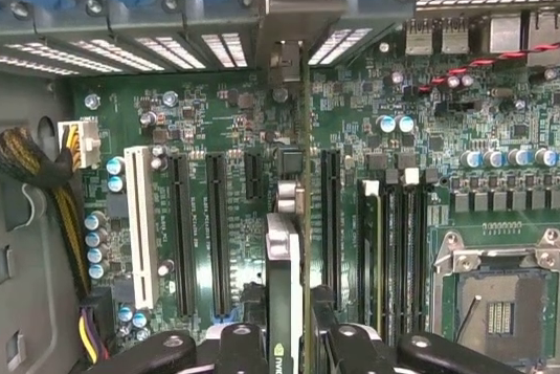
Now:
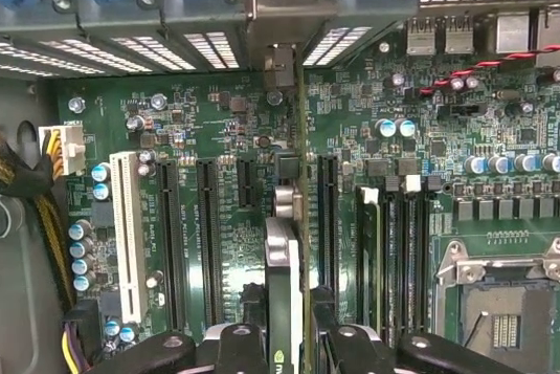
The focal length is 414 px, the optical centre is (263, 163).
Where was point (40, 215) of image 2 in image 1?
[58, 206]
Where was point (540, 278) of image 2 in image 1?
[532, 267]
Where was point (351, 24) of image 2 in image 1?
[353, 26]
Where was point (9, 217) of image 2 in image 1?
[33, 206]
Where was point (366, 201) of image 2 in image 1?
[368, 193]
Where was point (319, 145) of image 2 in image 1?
[323, 140]
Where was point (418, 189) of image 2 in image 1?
[416, 182]
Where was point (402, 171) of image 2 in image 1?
[401, 165]
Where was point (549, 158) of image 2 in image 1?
[540, 153]
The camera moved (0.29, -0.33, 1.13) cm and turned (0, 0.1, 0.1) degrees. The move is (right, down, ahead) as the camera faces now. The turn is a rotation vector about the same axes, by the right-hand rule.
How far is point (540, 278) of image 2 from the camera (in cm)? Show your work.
In image 1: (532, 267)
Lens distortion: small
Without the rotation = (532, 267) rotated by (0, -0.1, -0.1) degrees = (531, 266)
Disparity in y = 266 - 278 = -12 px
Pixels from centre = 266 - 163 = 103 px
Depth = (focal length × move down - pixels from centre × move ahead) / disparity = (414 × (-0.33) - 103 × 1.13) / (-12) = (-136.62 - 116.39) / (-12) = -253.01 / (-12) = 21.1 cm
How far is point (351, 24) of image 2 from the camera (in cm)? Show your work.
In image 1: (353, 26)
Lens distortion: small
Without the rotation = (353, 26) rotated by (0, -0.1, -0.1) degrees = (352, 26)
Disparity in y = 26 - 24 = 2 px, too small to triangulate
Depth ≈ 10.9 cm
